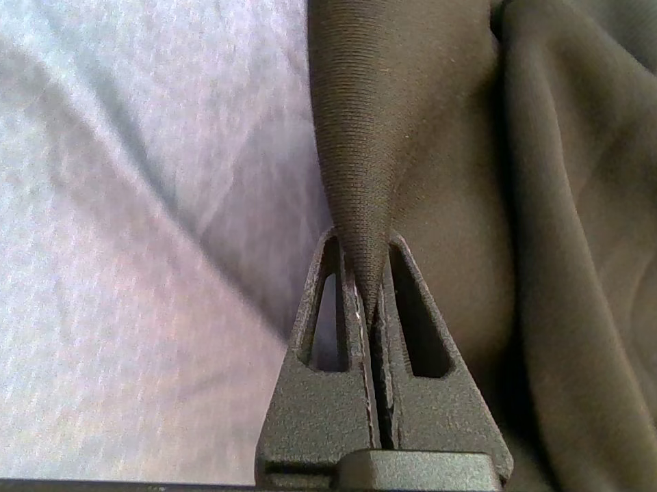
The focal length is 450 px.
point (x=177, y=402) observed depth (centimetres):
15
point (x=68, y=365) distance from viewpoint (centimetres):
15
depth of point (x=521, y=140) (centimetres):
19
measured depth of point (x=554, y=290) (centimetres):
17
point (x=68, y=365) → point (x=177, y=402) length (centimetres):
4
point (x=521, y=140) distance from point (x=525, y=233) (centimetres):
4
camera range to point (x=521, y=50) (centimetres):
21
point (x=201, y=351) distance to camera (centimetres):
16
